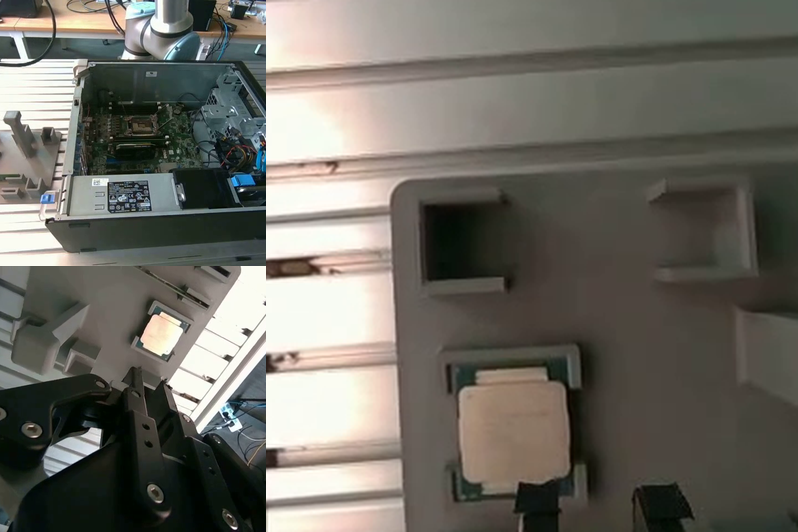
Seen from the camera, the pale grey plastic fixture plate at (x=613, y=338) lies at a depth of 31 centimeters.
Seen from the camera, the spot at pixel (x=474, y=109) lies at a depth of 32 centimeters.
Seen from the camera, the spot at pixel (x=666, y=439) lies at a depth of 31 centimeters.
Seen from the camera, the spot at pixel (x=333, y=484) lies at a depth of 32 centimeters.
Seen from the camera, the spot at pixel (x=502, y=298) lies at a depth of 31 centimeters.
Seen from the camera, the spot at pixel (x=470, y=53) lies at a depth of 31 centimeters.
